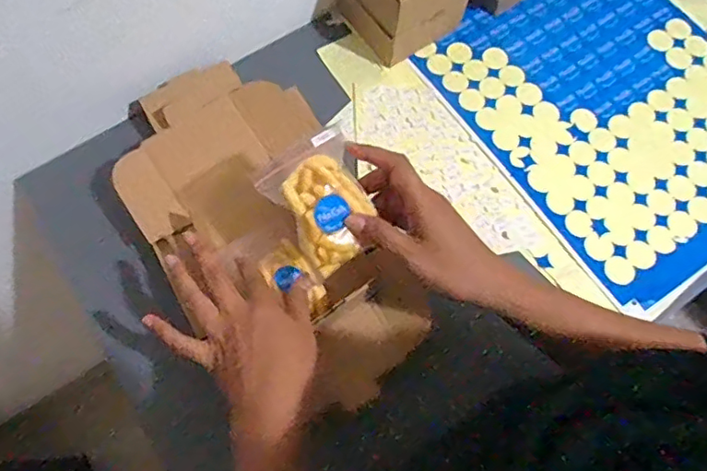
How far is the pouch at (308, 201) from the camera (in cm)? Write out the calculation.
Endpoints: (290, 148), (361, 251)
True span: about 10.1 cm
Apparent span = sqrt((361 - 290)^2 + (251 - 148)^2) = 125 px
Focal length: about 570 px
Depth = focal length * true span / apparent span = 570 * 10.1 / 125 = 46.1 cm
